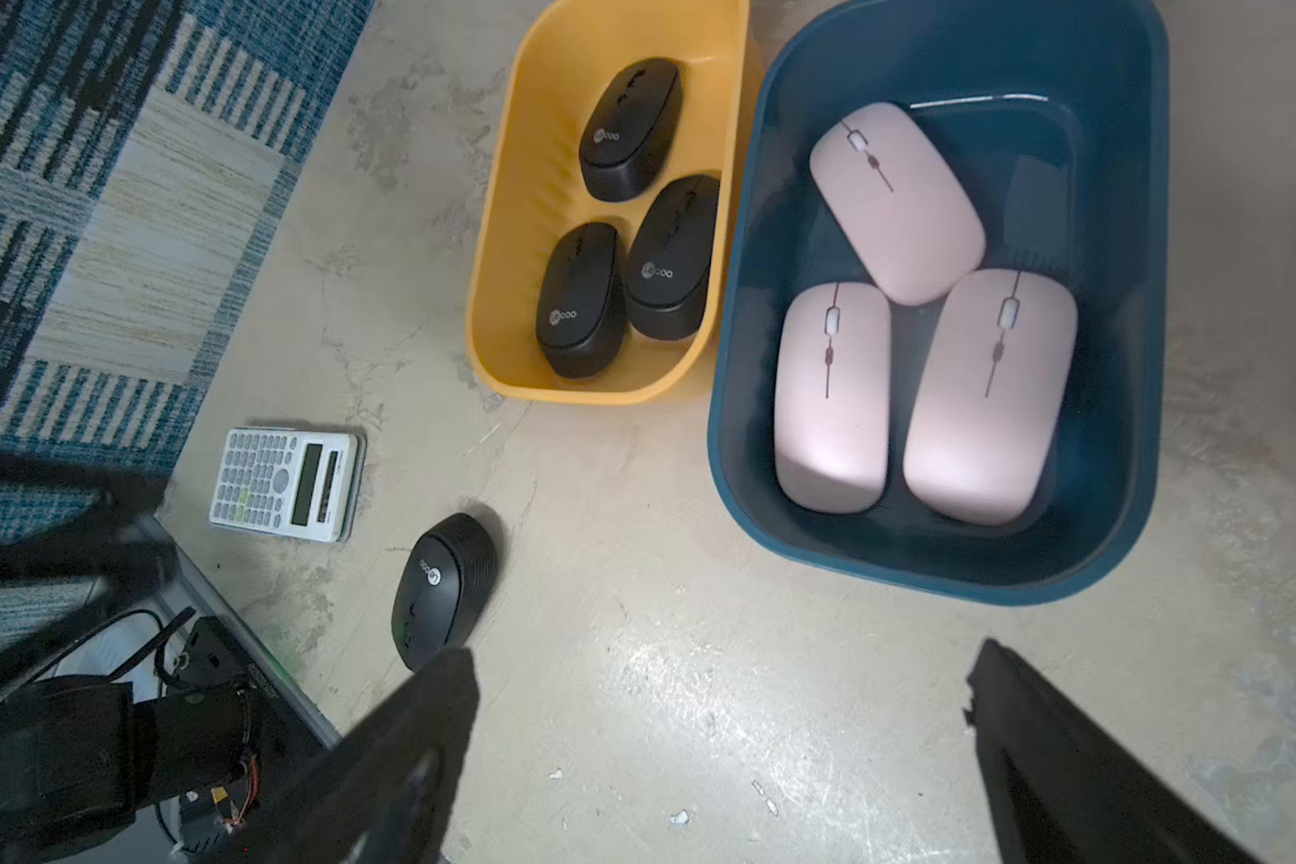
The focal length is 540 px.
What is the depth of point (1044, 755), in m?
0.076
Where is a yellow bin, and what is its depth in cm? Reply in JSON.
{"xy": [674, 6], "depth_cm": 33.2}
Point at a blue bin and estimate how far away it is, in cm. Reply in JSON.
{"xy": [1021, 56], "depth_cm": 26.3}
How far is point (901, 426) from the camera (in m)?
0.274
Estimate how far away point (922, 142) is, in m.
0.274
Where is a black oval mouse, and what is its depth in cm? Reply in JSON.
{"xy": [626, 139], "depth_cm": 34.3}
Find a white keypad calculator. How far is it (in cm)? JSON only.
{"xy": [289, 474], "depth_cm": 43.6}
